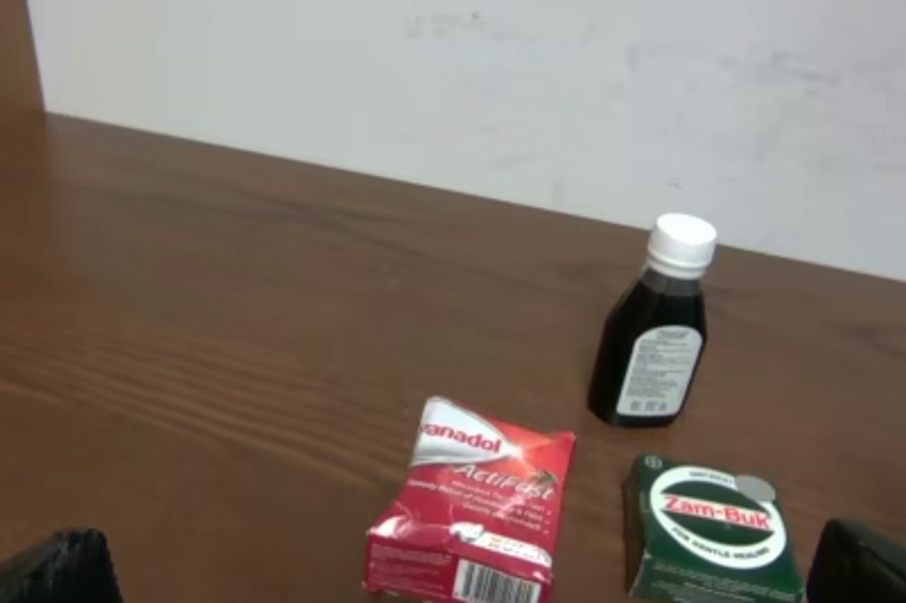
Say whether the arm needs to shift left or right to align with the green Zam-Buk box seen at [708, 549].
right
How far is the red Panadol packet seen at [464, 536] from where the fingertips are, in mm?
about 179mm
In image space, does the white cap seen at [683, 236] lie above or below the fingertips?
above
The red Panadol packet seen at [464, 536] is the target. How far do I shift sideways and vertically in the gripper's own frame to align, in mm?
right: 7mm; down: 122mm
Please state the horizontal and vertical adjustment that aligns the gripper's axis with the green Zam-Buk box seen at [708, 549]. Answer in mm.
right: 103mm; down: 141mm
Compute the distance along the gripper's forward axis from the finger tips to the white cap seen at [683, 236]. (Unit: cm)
about 24.4cm
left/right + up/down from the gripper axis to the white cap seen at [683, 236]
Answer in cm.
right: 10.8cm; down: 4.9cm
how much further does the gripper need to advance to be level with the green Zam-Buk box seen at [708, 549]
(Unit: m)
about 0.144m
